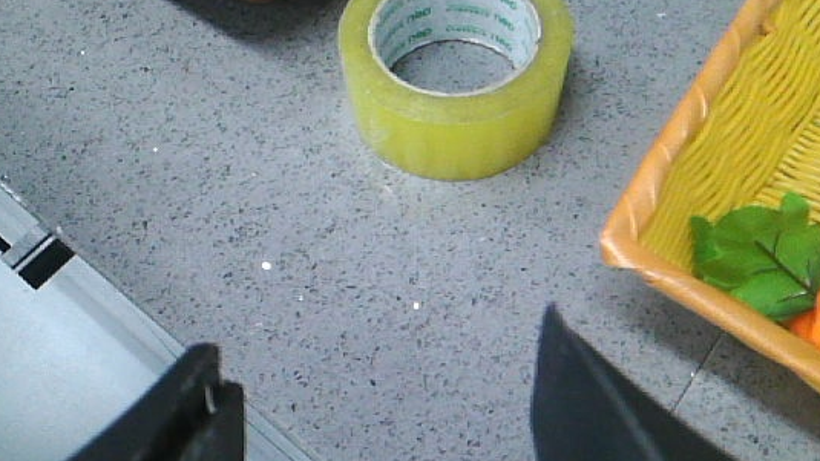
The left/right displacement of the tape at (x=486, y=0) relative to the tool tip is 5.6 centimetres to the right.
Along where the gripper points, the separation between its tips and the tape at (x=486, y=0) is 30.3 centimetres.
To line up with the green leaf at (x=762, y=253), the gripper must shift right.
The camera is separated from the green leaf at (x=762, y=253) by 28.7 centimetres.
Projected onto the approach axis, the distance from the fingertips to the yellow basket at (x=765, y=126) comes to 23.1 centimetres.
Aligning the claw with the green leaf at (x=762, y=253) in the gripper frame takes 14.5 centimetres to the right and 5.4 centimetres down.
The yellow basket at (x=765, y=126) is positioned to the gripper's right.
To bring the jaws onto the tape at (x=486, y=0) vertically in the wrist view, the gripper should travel 2.3 centimetres up.
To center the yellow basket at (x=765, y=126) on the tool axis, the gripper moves 17.3 centimetres to the right and 2.3 centimetres down.
